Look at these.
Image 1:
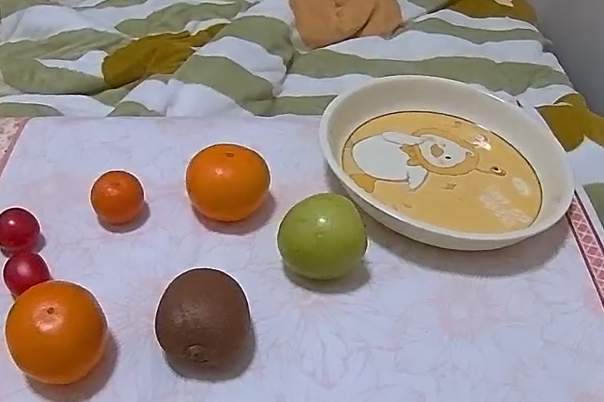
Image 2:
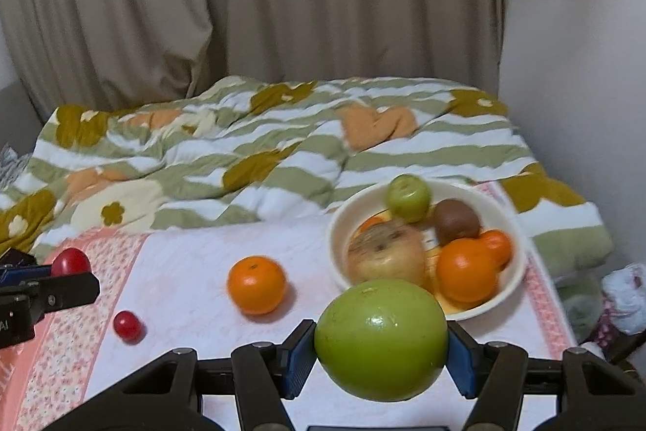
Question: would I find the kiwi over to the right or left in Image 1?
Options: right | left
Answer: left

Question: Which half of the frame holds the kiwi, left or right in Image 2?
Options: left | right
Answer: right

